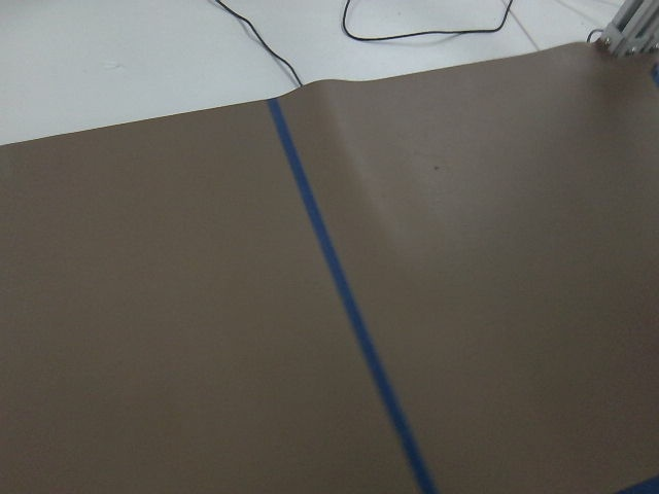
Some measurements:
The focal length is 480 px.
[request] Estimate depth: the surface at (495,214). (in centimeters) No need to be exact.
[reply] About 41 cm.
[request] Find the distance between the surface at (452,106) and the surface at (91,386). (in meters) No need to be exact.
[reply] About 0.39 m.
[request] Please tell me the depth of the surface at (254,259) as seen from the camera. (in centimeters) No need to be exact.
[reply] About 37 cm.
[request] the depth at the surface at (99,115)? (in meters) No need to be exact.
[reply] About 0.55 m.
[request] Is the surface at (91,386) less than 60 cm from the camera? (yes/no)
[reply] Yes.
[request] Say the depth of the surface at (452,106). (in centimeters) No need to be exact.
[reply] About 46 cm.
